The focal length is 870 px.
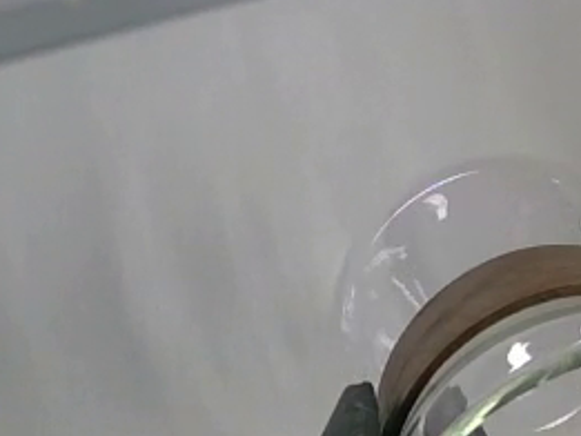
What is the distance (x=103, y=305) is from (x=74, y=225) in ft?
0.114

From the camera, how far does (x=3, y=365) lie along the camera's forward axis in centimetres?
34.6

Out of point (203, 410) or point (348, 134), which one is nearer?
point (203, 410)

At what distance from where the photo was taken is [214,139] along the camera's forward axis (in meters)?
0.364

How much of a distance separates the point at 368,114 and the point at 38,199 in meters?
0.135

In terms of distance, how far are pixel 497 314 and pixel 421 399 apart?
0.066 ft

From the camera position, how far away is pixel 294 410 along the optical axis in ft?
1.078

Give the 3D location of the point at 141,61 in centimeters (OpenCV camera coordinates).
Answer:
(-5.9, -6.3, 37.7)

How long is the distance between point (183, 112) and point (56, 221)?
6.6cm

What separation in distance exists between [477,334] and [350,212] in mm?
215

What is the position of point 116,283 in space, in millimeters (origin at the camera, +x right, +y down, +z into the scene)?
(-66, 26, 351)

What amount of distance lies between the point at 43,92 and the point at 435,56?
0.160 meters

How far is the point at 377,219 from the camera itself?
1.136 ft

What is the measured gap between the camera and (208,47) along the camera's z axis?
1.231ft

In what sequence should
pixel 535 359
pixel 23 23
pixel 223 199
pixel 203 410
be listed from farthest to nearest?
pixel 23 23 → pixel 223 199 → pixel 203 410 → pixel 535 359

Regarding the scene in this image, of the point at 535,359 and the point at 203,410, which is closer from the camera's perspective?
the point at 535,359

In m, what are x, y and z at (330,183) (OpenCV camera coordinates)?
(0.017, -0.013, 0.353)

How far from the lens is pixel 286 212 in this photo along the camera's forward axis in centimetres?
35.1

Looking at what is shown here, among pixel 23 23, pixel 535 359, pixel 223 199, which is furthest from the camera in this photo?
pixel 23 23

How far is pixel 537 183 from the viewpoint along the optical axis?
0.343m

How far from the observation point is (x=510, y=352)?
0.127 m

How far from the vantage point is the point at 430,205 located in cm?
34.5
